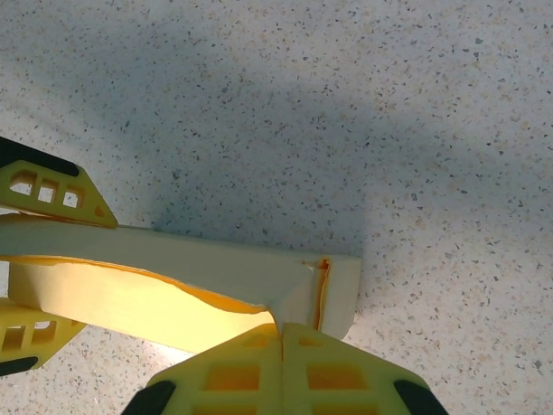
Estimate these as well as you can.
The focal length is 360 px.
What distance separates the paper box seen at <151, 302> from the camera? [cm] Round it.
12 centimeters
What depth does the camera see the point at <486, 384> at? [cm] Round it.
19 centimeters
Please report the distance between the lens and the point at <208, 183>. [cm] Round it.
26 centimeters
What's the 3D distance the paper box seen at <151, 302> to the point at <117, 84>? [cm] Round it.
23 centimeters
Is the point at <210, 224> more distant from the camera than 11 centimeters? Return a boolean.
True
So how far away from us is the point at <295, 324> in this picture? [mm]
89 millimeters
